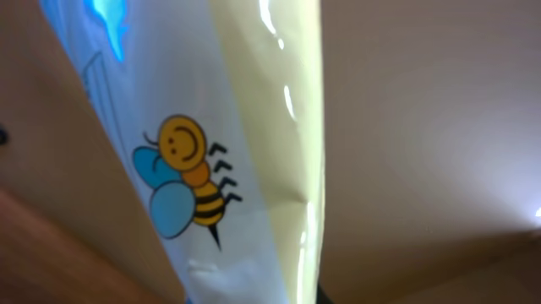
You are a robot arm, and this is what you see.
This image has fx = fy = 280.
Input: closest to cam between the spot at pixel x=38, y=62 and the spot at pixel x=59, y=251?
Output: spot at pixel x=38, y=62
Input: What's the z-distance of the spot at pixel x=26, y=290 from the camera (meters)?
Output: 0.211
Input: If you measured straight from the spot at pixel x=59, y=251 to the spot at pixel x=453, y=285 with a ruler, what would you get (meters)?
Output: 0.806
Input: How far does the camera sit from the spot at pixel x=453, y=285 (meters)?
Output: 0.667
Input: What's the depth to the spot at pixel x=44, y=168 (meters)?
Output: 0.234
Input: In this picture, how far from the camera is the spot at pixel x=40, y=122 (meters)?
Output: 0.211
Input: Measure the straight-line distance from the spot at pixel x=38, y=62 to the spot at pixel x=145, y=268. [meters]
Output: 0.265
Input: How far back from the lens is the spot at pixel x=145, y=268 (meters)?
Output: 0.348
